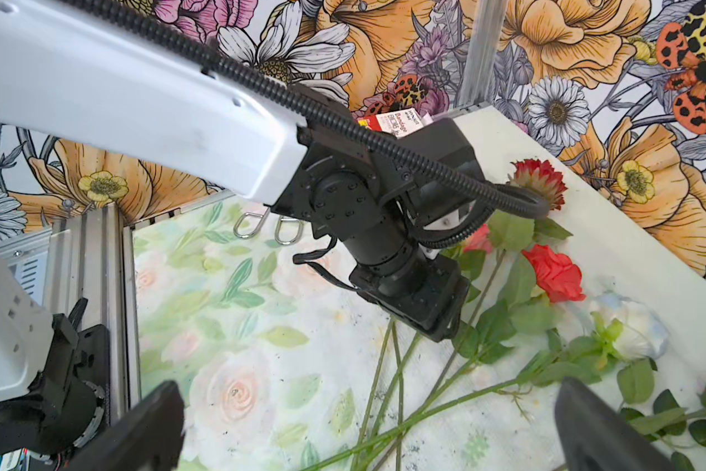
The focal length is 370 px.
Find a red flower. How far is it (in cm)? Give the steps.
Position in the image: (556, 271)
Edges: (537, 283), (575, 264)
Size in pixels = sqrt((575 - 537)^2 + (283 - 264)^2) = 42 px
Actual size: about 5.3 cm
Distance from the camera = focal length * actual size / size in pixels = 370 * 5.3 / 42 = 46.7 cm
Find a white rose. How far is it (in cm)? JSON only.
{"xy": [641, 341], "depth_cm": 40.4}
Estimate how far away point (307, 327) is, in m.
0.457
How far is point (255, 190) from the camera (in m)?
0.224
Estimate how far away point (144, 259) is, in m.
0.523
